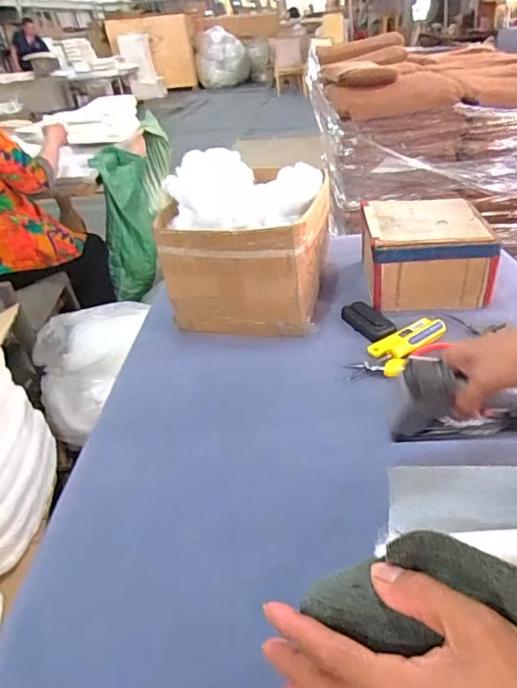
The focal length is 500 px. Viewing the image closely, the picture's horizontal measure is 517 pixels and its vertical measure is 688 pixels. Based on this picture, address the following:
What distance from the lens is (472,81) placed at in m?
1.768

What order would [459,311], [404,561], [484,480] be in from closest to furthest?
[404,561], [484,480], [459,311]

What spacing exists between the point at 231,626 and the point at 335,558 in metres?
0.115

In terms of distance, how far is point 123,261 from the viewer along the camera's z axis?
231.7 cm

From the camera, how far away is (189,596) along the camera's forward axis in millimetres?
485

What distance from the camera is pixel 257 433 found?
2.191 feet

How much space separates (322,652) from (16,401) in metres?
1.348

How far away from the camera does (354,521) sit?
51.9 cm

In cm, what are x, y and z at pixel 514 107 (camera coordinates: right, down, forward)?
(91.9, -85.3, 171.6)

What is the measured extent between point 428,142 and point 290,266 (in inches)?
50.87

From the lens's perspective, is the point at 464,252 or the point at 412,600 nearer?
the point at 412,600

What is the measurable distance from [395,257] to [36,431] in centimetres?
115.7

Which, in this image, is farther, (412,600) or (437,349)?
(437,349)

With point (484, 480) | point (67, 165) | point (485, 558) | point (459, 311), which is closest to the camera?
point (485, 558)

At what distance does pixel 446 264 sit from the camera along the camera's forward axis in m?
0.817

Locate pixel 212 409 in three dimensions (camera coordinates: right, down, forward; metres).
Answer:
(-0.062, 0.092, 0.715)

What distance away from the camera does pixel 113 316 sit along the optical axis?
61.54 inches

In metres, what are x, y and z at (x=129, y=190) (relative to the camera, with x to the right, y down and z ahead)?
(-0.553, -0.666, 2.212)

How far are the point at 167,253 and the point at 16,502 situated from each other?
2.867 feet

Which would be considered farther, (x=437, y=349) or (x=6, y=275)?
(x=6, y=275)

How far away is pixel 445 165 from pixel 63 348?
4.870ft

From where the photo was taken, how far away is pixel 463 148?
5.801 ft

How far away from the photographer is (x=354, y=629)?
276 mm
